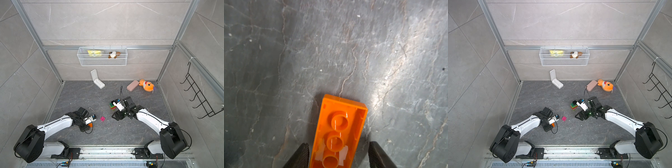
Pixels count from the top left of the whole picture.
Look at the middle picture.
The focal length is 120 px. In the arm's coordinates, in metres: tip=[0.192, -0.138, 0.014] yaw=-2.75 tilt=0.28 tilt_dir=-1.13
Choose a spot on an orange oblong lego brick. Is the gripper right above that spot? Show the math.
Orange oblong lego brick: pixel (337, 138)
Where the gripper would land: (339, 150)
Offset right in the picture ≈ -0.001 m
Offset up in the picture ≈ 0.013 m
Picture right, in the arm's axes = (cos(yaw), sin(yaw)) = (cos(-2.75), sin(-2.75)) = (-0.924, -0.382)
Picture up, in the arm's axes = (-sin(yaw), cos(yaw)) = (0.382, -0.924)
Move = offset right × picture right + offset up × picture up = -0.001 × (-0.924, -0.382) + 0.013 × (0.382, -0.924) = (0.006, -0.012) m
Goal = tip + move = (0.192, -0.138) + (0.006, -0.012) = (0.198, -0.150) m
Length of the move = √(0.006² + (-0.012)²) = 0.013 m
Lined up (within 0.02 m)? 0.013 < 0.02, so yes
